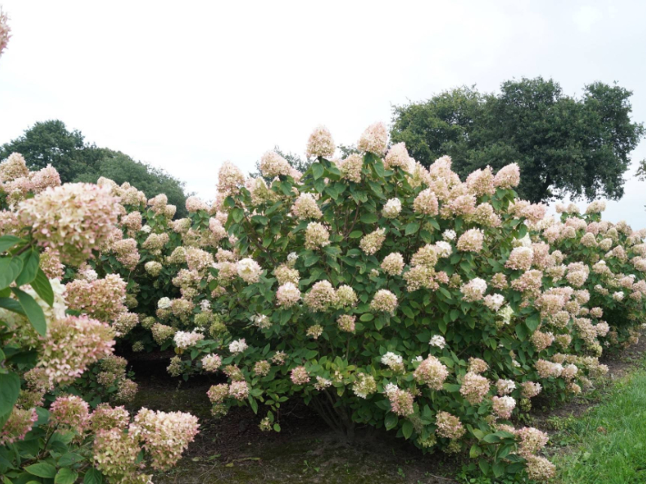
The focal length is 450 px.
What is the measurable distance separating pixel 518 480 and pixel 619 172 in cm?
3121

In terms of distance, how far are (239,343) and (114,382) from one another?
1512 millimetres

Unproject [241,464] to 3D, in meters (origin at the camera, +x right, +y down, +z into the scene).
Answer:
(-0.73, 1.98, 4.02)

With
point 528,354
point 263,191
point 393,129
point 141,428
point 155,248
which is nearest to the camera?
point 141,428

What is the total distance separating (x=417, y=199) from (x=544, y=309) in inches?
62.7

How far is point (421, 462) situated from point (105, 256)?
13.5 ft

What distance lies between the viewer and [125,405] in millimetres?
5195

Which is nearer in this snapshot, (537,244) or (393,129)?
(537,244)

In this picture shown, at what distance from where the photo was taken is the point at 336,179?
12.1ft

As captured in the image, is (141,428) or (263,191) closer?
(141,428)

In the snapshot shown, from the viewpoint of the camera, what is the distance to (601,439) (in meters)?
4.20

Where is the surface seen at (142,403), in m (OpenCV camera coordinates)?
(-2.09, 1.87, 5.25)

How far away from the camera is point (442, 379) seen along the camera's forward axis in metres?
3.28

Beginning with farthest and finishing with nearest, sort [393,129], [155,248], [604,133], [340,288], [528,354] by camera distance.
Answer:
[393,129] → [604,133] → [155,248] → [528,354] → [340,288]

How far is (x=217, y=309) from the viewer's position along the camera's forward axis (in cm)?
462

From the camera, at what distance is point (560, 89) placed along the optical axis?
29485 mm

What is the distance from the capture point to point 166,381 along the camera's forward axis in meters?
6.21

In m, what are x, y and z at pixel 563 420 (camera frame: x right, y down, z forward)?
(2.75, 2.04, 5.10)

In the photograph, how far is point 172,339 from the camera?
5356 millimetres

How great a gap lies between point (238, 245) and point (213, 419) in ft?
7.35

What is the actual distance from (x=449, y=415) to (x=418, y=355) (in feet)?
1.64

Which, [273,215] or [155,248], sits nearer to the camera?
[273,215]

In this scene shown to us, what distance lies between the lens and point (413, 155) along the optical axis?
33619mm
